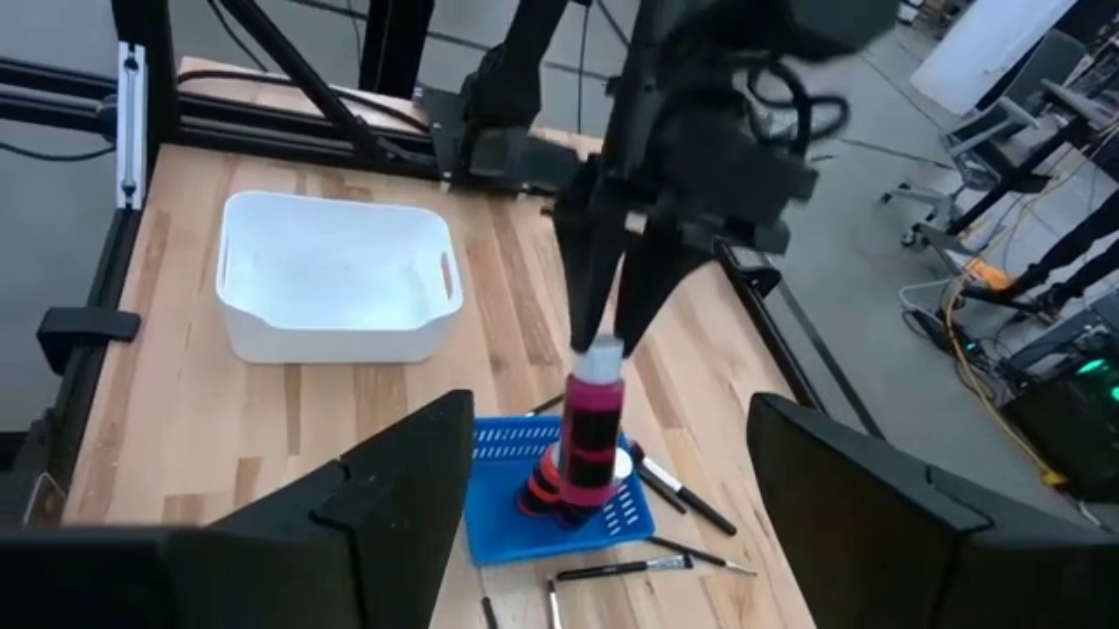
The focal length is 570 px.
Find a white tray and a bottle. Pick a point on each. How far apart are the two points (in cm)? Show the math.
White tray: at (340, 285), depth ≈ 57.5 cm
Bottle: at (597, 387), depth ≈ 30.5 cm
Gap across the image ≈ 25.3 cm
Depth gap = 57.5 - 30.5 = 27.0 cm
Total distance = √(gap across the image² + depth gap²) = √(25.3² + 27.0²) = 37.0 cm
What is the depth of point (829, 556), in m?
0.08
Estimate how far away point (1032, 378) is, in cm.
271.4
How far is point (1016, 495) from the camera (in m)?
2.23
